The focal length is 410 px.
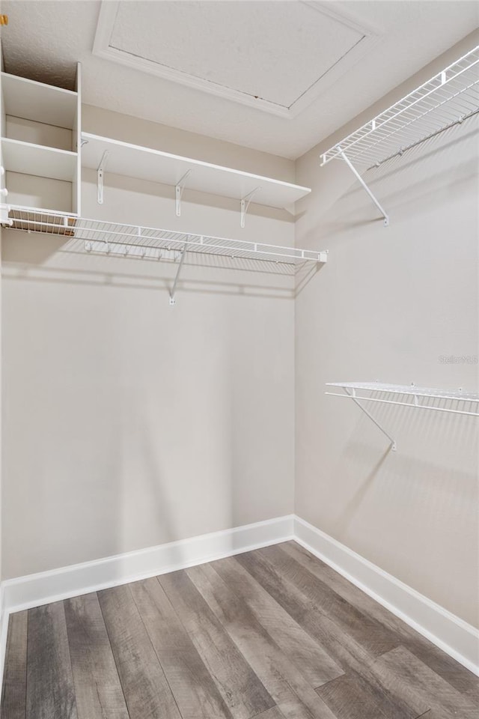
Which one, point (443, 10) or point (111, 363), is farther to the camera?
point (111, 363)

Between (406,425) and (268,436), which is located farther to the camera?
(268,436)

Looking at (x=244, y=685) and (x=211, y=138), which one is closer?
(x=244, y=685)

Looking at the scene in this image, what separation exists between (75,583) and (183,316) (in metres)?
1.44

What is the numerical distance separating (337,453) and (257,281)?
1.11 meters

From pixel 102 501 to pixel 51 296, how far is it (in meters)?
1.04

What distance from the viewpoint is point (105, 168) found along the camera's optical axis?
6.73ft

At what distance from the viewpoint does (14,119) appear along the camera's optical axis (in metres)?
1.88

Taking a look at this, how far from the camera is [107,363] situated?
2092mm

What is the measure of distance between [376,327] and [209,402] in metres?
0.99

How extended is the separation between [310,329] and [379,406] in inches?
28.1

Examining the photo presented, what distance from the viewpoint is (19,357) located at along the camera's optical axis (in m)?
1.90

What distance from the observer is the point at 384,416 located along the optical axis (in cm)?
198

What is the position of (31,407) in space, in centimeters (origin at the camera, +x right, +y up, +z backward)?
(-97, -22, -193)

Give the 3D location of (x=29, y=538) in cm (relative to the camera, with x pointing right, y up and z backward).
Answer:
(-98, -83, -193)

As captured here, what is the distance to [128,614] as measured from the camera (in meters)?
1.87

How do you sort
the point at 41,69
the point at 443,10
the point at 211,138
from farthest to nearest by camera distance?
the point at 211,138, the point at 41,69, the point at 443,10

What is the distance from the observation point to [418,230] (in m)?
1.81

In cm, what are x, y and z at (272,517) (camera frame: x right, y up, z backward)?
(20, -99, -259)

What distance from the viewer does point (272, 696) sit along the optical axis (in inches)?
57.2

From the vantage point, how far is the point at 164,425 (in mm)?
2242

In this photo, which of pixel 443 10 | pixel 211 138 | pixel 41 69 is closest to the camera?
pixel 443 10

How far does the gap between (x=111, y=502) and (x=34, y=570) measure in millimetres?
433
